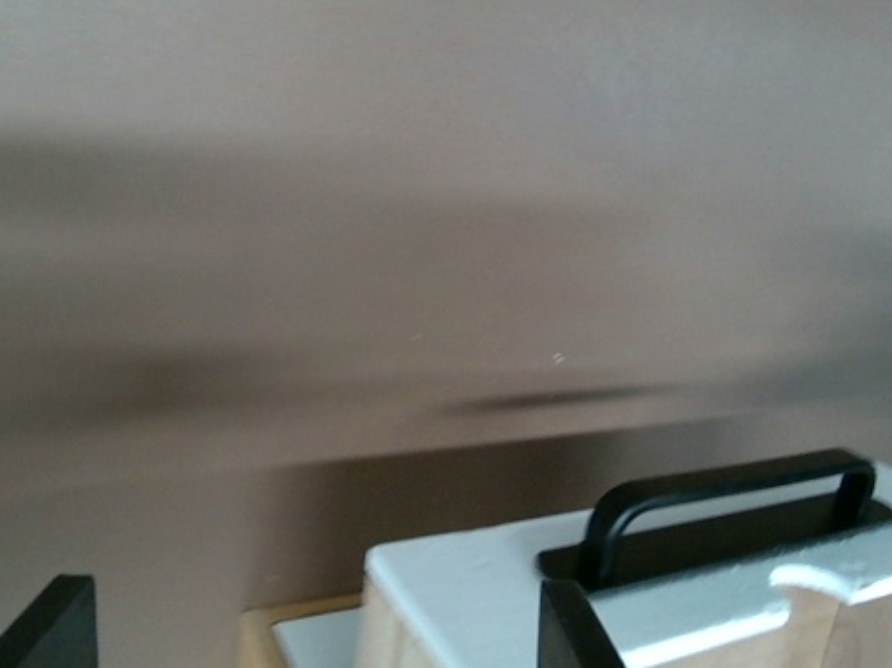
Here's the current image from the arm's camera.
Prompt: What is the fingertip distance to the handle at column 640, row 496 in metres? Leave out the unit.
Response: 0.173

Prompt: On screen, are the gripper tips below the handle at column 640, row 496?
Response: yes

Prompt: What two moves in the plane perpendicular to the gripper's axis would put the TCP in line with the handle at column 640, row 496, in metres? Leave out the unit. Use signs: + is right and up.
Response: 0.116, -0.021

